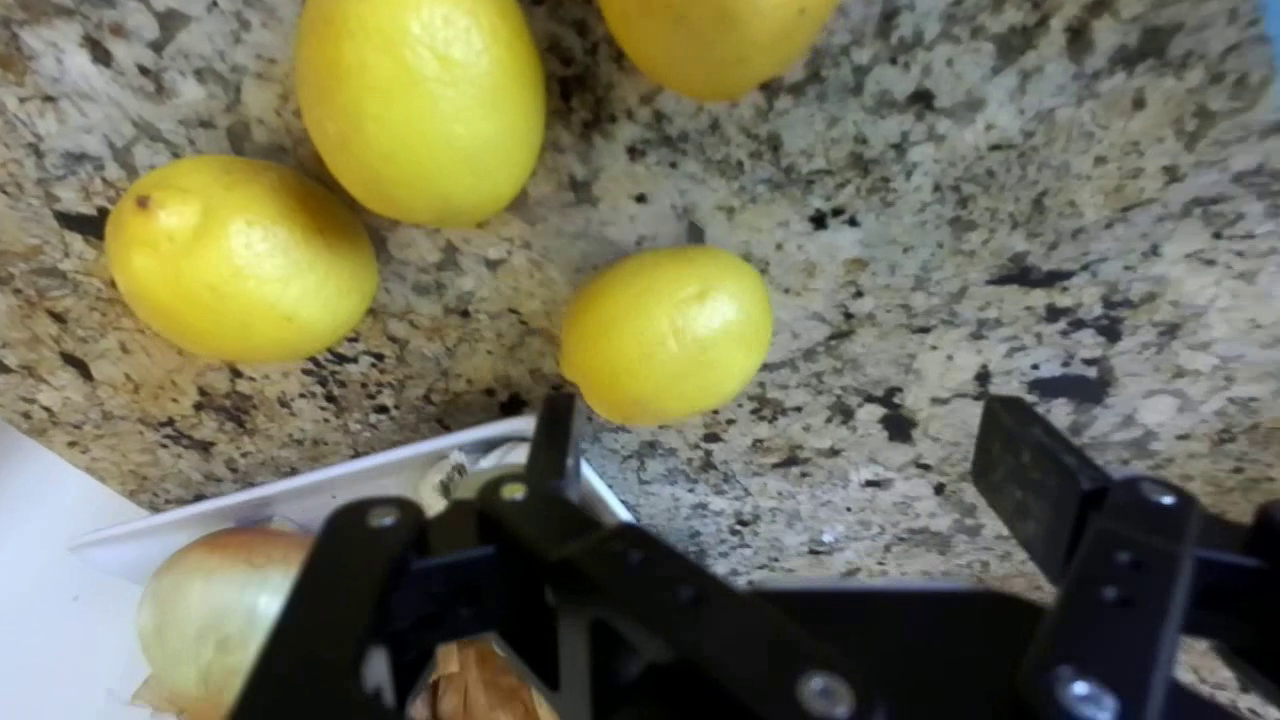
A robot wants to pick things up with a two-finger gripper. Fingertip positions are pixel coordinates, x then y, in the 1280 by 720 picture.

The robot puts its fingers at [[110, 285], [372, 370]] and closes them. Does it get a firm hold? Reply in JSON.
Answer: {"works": false, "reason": "slips"}

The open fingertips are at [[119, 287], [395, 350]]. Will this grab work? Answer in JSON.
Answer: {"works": false, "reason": "slips"}

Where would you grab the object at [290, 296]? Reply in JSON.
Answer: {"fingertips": [[107, 192], [398, 302]]}

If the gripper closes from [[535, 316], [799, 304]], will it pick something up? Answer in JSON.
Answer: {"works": true}

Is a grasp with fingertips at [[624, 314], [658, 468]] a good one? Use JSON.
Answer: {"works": false, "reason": "finger_hits_object"}

